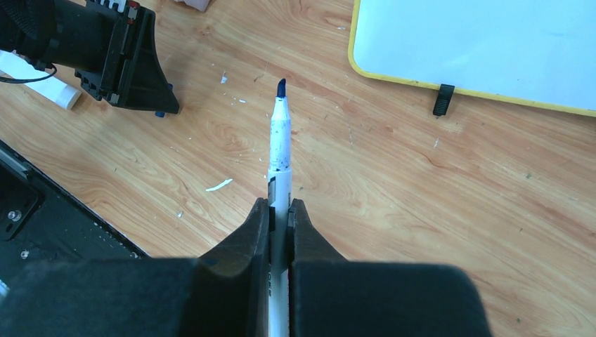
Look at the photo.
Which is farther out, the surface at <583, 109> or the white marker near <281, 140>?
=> The surface at <583, 109>
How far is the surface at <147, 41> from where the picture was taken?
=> Around 29.7 cm
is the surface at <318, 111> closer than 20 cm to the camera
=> No
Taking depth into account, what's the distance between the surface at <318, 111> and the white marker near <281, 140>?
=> Around 24.2 cm
